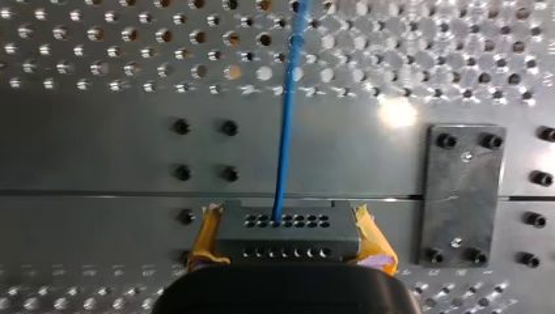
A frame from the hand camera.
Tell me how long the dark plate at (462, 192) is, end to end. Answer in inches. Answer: around 3.9 inches
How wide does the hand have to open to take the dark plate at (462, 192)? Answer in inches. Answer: around 2.0 inches
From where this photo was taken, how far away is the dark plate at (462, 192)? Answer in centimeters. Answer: around 26.4 centimeters
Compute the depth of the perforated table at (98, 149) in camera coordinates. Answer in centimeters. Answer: around 25.1 centimeters
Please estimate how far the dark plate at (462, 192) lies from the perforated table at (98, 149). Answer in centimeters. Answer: around 23.9 centimeters
